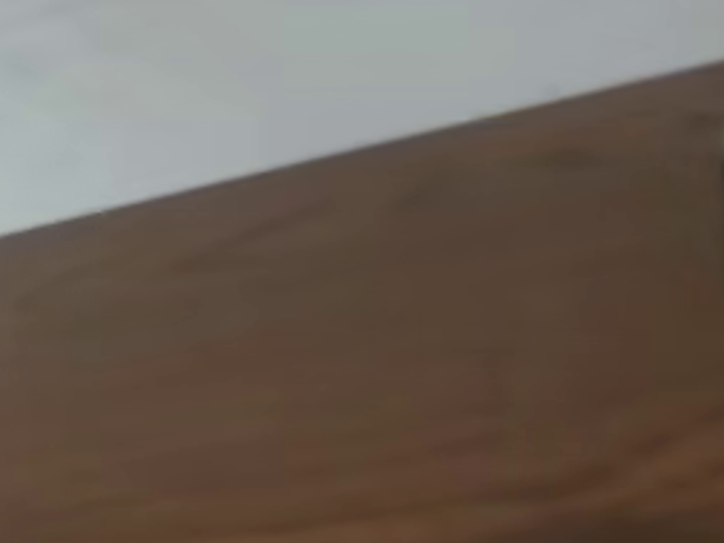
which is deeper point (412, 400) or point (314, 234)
Point (314, 234) is further.

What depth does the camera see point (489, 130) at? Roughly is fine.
596 mm or so.

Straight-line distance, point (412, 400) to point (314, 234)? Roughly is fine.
Best guess: 170 mm.

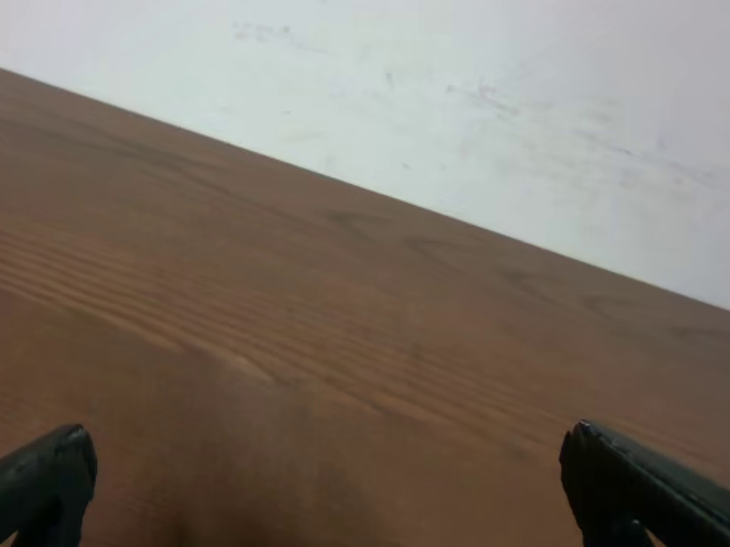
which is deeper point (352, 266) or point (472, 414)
Point (352, 266) is further.

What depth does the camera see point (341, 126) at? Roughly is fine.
574 mm or so.

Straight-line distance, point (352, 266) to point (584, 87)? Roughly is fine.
Best guess: 315 mm.

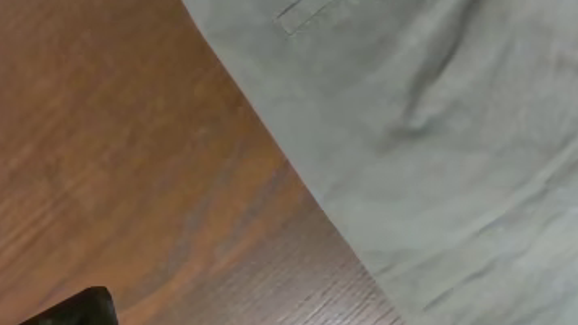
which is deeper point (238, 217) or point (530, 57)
Point (238, 217) is further.

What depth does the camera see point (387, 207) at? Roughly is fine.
262 mm or so.

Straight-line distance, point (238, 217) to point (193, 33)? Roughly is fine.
Best guess: 104 mm.

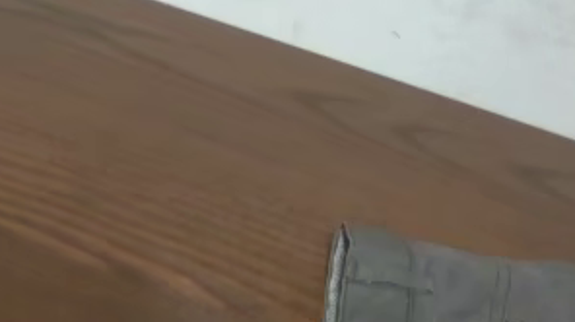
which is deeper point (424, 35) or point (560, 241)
Point (424, 35) is further.

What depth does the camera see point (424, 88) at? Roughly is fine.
610 mm or so.

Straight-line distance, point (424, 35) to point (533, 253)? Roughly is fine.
Best guess: 239 mm.

